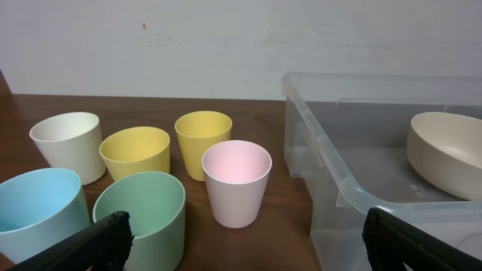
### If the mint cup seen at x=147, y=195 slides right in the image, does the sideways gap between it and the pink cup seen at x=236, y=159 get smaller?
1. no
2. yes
2. yes

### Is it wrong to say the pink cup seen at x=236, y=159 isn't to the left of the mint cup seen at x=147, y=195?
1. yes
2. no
2. no

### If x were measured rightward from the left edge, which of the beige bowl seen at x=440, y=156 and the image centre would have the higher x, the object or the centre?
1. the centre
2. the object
2. the object

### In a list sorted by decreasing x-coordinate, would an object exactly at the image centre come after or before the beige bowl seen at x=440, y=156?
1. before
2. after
2. after

